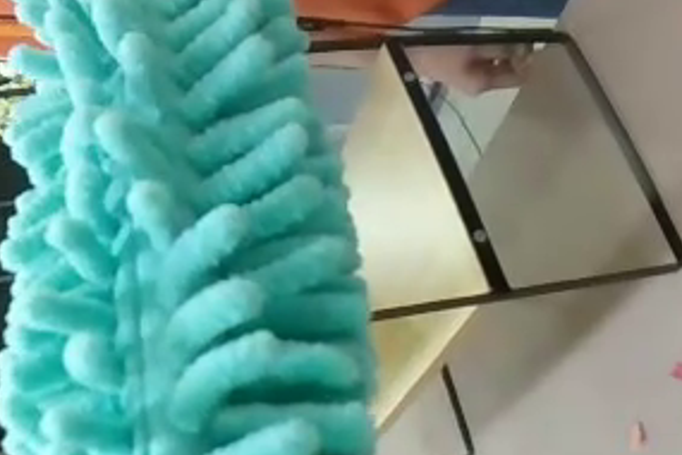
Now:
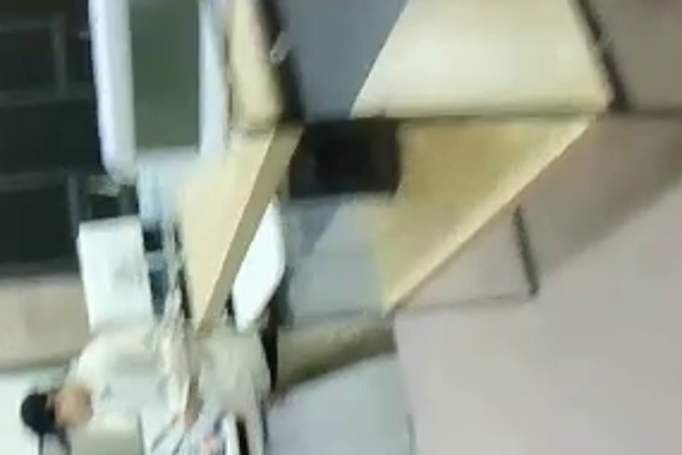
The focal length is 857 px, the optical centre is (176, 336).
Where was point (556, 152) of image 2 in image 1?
[450, 334]
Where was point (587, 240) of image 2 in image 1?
[512, 398]
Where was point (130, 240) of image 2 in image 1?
hidden
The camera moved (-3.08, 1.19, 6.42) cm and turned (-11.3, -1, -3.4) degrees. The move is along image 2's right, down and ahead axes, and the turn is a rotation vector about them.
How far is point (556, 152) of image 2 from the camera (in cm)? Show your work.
Same point in image 1: (450, 334)
Lens distortion: too large to triangulate
Depth ≈ 45.0 cm
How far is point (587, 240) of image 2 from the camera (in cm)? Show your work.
Same point in image 1: (512, 398)
Lens distortion: too large to triangulate
Depth ≈ 69.2 cm
